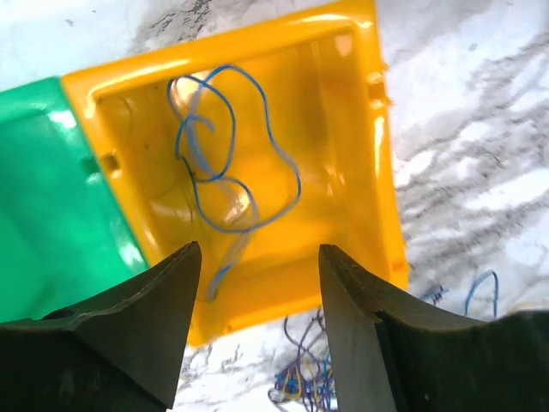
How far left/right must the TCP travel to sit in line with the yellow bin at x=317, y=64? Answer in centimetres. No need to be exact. 3 centimetres to the right, roughly.
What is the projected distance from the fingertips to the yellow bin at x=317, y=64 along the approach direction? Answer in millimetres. Around 109 millimetres forward.
